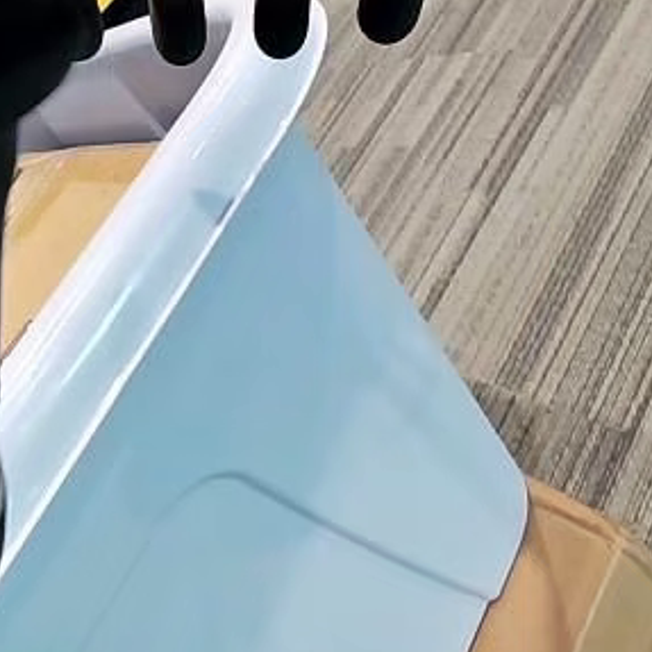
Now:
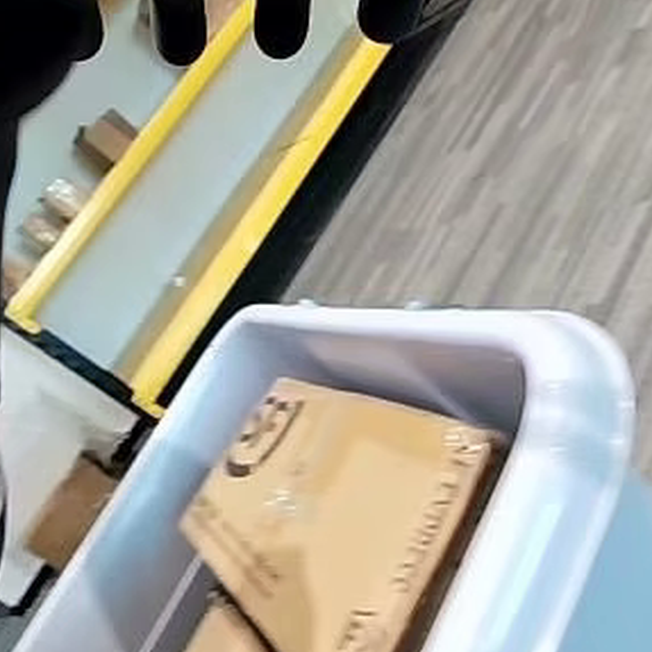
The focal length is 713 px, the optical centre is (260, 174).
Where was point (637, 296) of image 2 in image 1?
[385, 141]
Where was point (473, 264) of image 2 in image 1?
hidden
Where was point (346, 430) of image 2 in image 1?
[52, 181]
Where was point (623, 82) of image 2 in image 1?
out of view
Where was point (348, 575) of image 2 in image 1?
[19, 303]
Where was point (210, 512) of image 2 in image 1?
out of view
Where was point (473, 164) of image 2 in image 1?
hidden
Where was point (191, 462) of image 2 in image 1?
out of view
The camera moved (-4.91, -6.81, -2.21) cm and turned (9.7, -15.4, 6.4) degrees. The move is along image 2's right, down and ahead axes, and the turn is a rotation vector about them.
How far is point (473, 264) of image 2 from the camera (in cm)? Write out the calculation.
In image 1: hidden, so can't triangulate
Depth by eye ≈ 110.5 cm
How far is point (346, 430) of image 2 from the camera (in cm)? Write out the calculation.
In image 1: (52, 181)
Lens distortion: small
Corrected for the turn = (52, 181) rotated by (-9.7, 15.4, -6.4) degrees = (256, 313)
Parallax in y = 313 − 430 = -117 px
Pixels from centre = 313 − 174 = 139 px
Depth = (focal length × move down − pixels from centre × move ahead) / parallax = (713 × (-6.81) − 139 × (-2.21)) / (-117) = (-4855.53 − (-307.19)) / (-117) = -4548.34 / (-117) = 38.9 cm
